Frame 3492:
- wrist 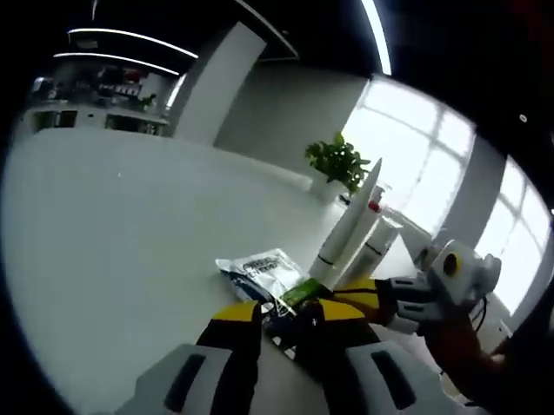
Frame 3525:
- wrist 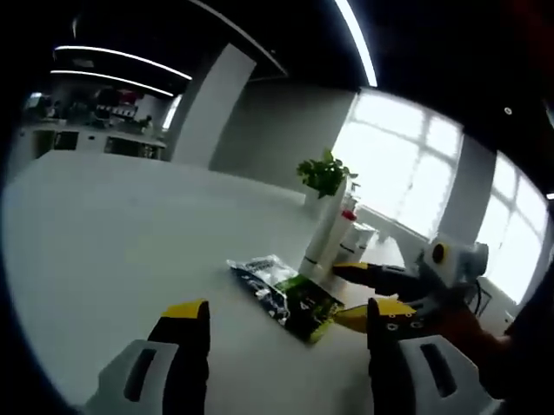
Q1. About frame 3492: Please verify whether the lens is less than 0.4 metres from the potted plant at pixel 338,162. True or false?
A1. False.

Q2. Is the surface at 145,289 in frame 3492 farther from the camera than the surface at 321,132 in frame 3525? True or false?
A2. False.

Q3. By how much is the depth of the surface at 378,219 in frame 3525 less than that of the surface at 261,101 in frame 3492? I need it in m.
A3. 0.88

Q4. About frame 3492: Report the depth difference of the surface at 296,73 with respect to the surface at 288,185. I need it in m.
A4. 1.71

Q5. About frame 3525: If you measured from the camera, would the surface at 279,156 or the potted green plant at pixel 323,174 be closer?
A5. potted green plant at pixel 323,174

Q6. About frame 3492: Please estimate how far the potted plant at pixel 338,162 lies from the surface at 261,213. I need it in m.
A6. 0.62

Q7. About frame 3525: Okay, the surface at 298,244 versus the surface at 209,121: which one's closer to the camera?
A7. surface at 298,244

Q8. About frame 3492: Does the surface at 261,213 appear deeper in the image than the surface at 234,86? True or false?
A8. False.

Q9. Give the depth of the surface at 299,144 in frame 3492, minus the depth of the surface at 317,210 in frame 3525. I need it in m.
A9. 1.60

